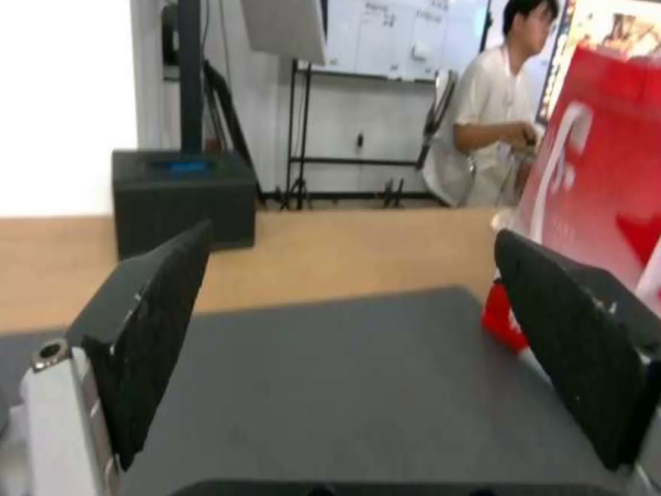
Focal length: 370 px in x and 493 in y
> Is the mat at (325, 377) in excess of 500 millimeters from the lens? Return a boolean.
False
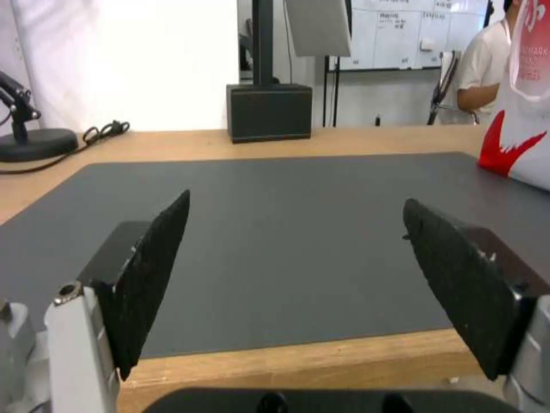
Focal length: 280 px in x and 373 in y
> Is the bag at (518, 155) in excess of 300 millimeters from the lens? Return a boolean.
True
